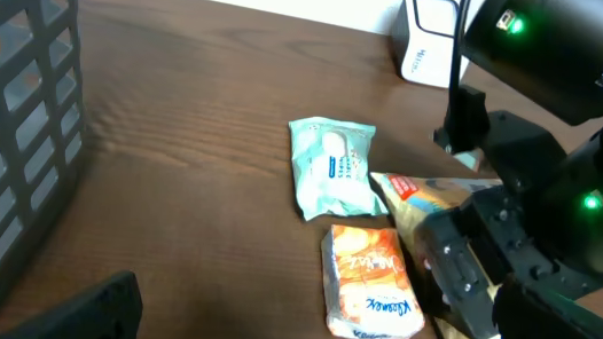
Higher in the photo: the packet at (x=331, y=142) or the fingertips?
The packet at (x=331, y=142) is higher in the photo.
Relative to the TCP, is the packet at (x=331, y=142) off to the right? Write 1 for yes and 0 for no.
1
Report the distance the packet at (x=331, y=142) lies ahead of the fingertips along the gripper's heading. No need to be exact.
22 centimeters.
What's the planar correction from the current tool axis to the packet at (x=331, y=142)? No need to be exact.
Right by 1 centimeter, then down by 5 centimeters.
